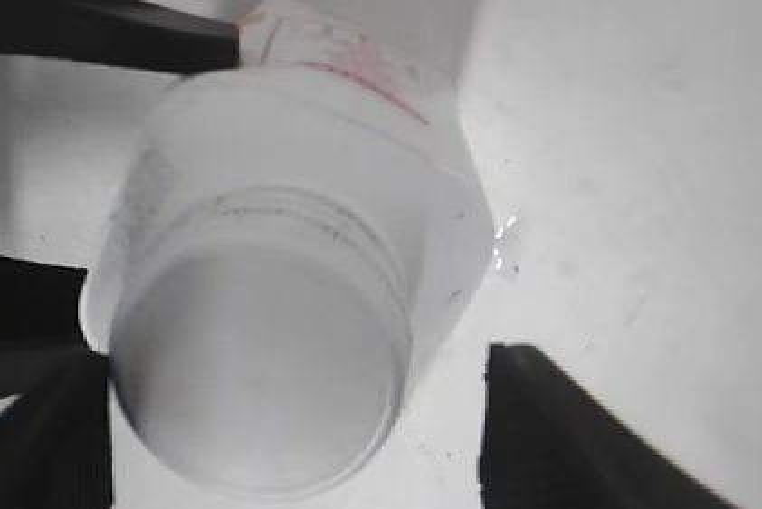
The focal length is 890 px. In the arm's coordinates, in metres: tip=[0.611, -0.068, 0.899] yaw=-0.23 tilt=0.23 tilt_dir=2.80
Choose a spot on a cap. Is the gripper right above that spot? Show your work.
Cap: pixel (257, 372)
Going straight down, the gripper lands at: (300, 414)
Error right in the image ≈ -0.002 m
Error up in the image ≈ 0.013 m
Image right, in the arm's axes = (cos(yaw), sin(yaw)) = (cos(-0.23), sin(-0.23)) = (0.974, -0.228)
Image up, in the arm's axes = (-sin(yaw), cos(yaw)) = (0.228, 0.974)
Move = error right * image right + error up * image up = -0.002 * (0.974, -0.228) + 0.013 * (0.228, 0.974) = (0.001, 0.013) m
Goal = tip + move = (0.611, -0.068) + (0.001, 0.013) = (0.612, -0.055) m
Distance to move = sqrt(0.001^2 + 0.013^2) = 0.013 m
Lined up (within 0.02 m)? 0.013 < 0.02, so yes
